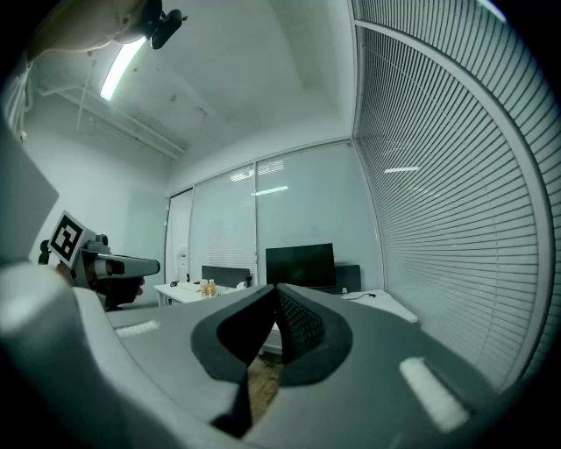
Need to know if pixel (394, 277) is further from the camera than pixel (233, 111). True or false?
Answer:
False.
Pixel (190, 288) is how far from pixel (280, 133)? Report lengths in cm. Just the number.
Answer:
215
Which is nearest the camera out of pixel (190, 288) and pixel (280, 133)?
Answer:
pixel (190, 288)
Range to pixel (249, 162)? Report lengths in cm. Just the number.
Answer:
161
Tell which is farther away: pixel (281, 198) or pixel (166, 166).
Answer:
pixel (166, 166)
